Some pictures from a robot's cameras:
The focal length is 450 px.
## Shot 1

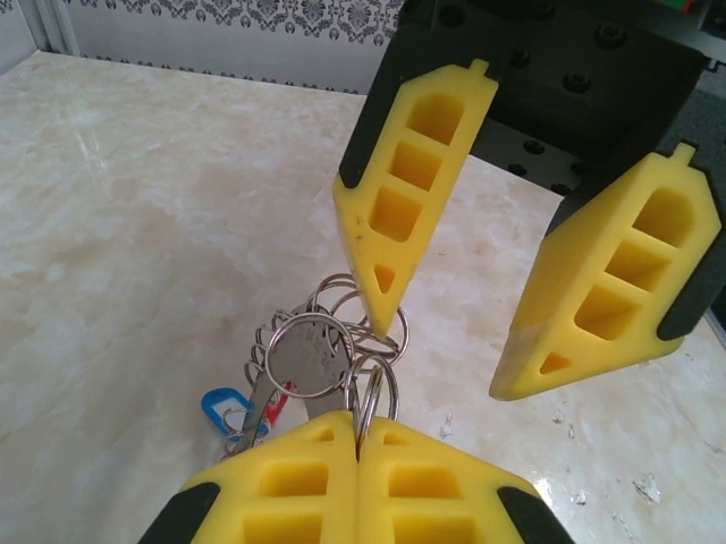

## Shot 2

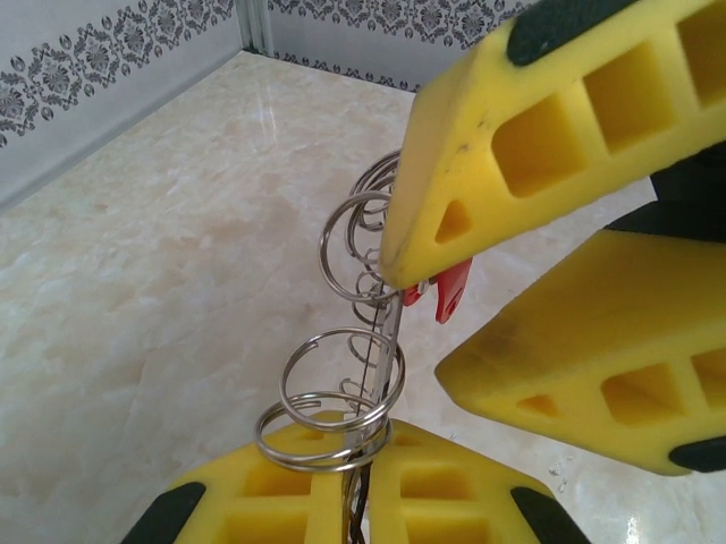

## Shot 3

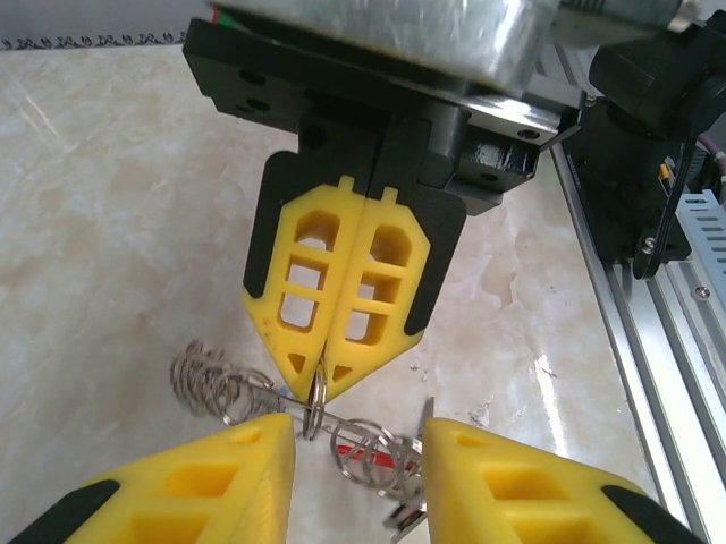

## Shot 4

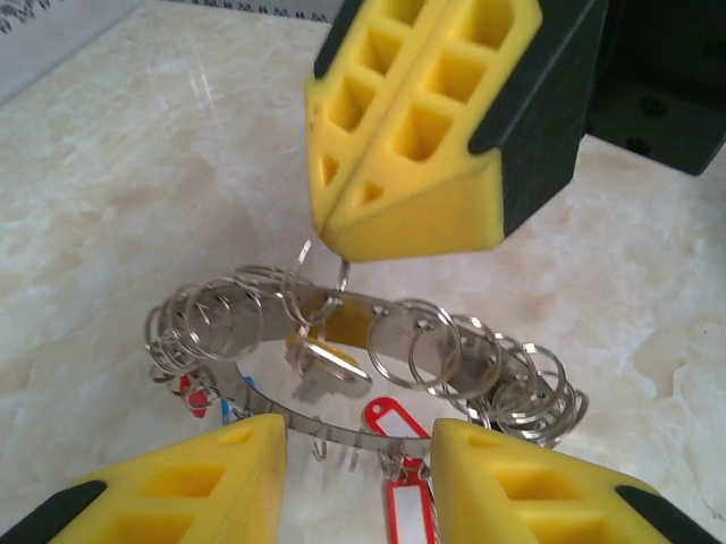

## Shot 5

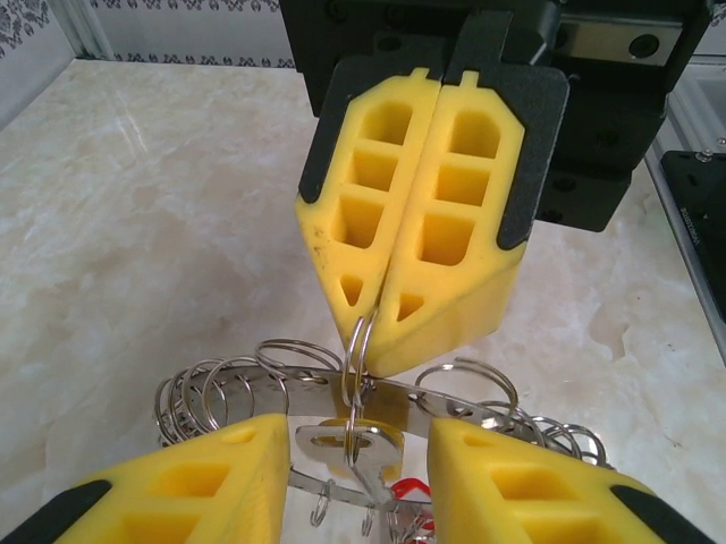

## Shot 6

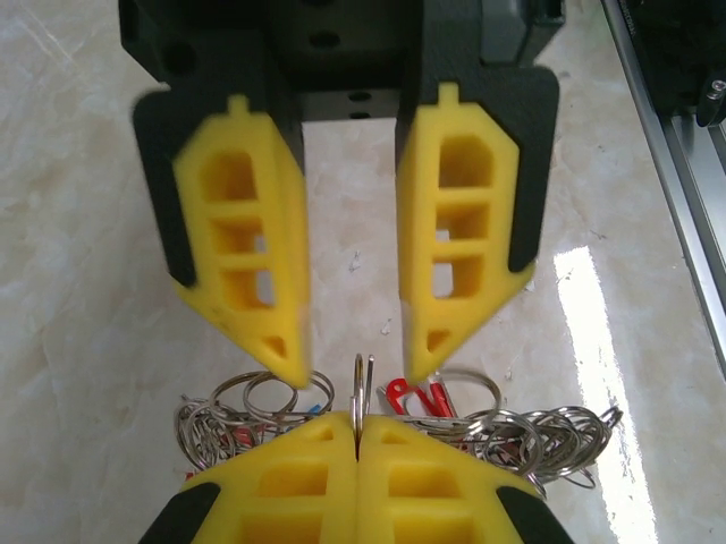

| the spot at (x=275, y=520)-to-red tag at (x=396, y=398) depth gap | 215 millimetres |
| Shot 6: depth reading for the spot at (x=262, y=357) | 99 millimetres |
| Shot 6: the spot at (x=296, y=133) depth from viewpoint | 120 millimetres |
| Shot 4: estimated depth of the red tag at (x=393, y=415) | 258 millimetres |
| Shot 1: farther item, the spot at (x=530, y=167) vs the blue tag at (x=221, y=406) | The blue tag at (x=221, y=406) |
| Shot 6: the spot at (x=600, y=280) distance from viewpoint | 286 millimetres |
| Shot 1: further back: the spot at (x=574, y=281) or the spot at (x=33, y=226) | The spot at (x=33, y=226) |
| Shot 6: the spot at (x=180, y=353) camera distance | 306 millimetres |
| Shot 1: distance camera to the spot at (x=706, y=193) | 90 millimetres |
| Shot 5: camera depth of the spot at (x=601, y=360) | 310 millimetres |
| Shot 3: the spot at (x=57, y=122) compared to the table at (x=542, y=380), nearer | The table at (x=542, y=380) |
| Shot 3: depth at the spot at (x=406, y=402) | 309 millimetres |
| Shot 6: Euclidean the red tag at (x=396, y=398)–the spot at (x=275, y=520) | 222 millimetres |
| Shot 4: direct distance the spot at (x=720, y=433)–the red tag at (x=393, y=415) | 182 millimetres |
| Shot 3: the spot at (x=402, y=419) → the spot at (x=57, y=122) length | 485 millimetres |
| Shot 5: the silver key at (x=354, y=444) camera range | 108 millimetres |
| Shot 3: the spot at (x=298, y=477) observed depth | 288 millimetres |
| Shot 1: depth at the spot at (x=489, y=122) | 135 millimetres |
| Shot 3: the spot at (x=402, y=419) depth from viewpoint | 303 millimetres |
